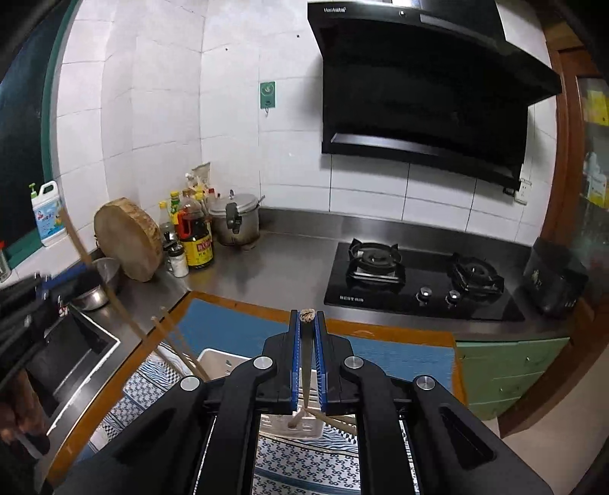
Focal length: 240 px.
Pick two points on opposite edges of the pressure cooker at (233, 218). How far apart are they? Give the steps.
Actual span ≈ 22.5 cm
Edge pixels: (230, 245), (236, 193)
Span in pixels = sqrt((236 - 230)^2 + (245 - 193)^2) = 52 px
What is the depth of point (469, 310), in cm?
61.7
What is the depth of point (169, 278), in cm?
76.1
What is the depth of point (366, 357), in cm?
45.5
